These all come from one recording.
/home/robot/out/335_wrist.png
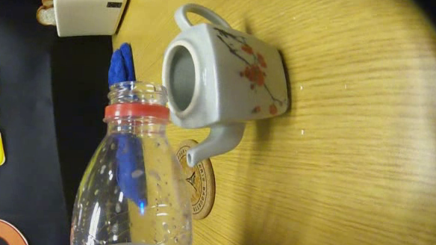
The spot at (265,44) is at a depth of 5.3 in.
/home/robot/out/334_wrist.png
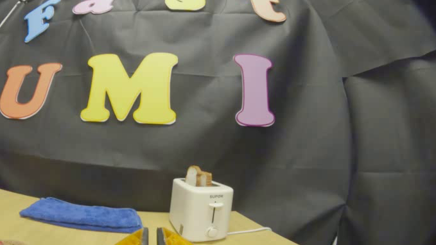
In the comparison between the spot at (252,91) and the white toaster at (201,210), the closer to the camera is the white toaster at (201,210).
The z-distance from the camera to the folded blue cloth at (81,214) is 17.1 in.
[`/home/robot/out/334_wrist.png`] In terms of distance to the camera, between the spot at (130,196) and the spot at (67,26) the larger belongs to the spot at (67,26).
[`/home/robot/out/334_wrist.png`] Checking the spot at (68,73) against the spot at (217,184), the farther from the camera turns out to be the spot at (68,73).
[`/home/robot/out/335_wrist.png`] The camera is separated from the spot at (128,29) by 18.0 in.
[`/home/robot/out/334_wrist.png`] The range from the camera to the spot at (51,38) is 26.1 in.
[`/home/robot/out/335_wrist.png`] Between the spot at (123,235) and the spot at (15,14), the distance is 27.9 in.
